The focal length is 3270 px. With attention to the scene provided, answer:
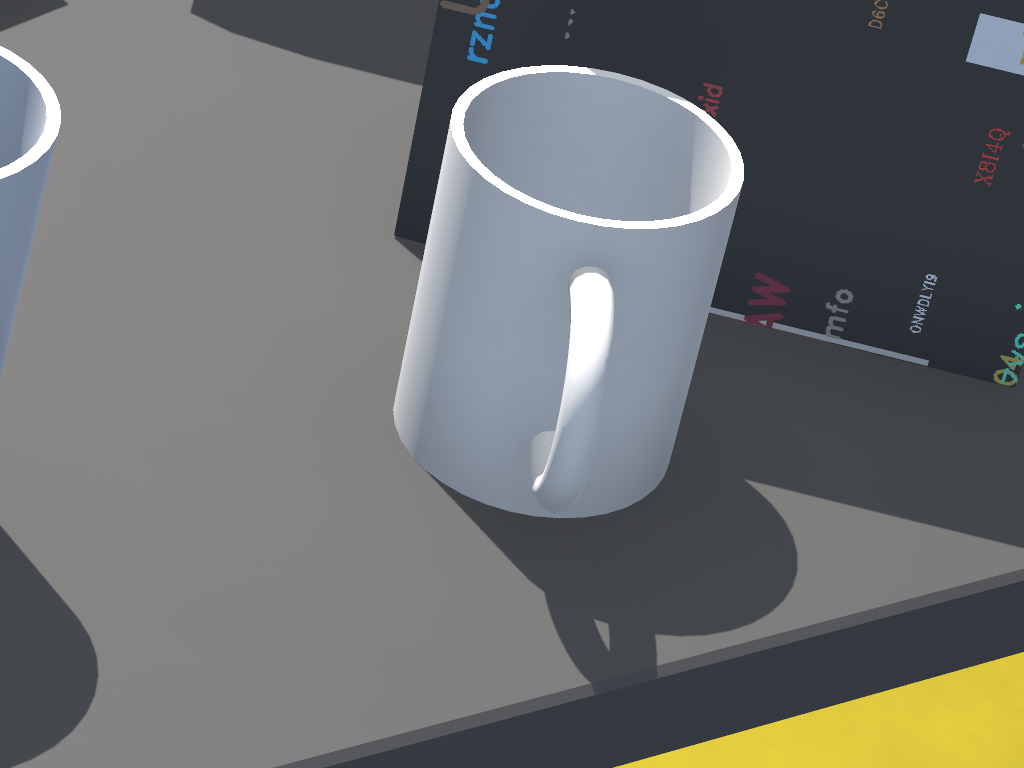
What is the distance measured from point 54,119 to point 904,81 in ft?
0.78

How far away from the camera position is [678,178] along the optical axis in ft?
2.61

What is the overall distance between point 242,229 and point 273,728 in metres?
0.19

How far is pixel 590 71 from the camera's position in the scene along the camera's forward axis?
2.602 ft

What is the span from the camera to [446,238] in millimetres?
764

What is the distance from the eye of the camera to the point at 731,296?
2.842 feet

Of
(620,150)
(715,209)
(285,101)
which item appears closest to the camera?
(715,209)

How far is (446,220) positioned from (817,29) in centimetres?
11.8

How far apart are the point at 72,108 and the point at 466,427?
0.18m

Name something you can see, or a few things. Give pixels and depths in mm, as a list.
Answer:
- mug (564, 289): 748 mm

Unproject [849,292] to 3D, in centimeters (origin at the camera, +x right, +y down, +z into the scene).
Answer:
(8.9, -2.4, 86.0)

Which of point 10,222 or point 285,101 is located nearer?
point 10,222

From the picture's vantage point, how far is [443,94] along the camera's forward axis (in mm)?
846

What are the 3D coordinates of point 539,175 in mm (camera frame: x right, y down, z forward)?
(7, -51, 808)

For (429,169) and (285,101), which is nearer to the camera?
(429,169)

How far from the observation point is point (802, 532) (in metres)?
0.80

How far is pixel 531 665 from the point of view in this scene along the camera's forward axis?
74.2 centimetres

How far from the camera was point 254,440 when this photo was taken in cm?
79.0
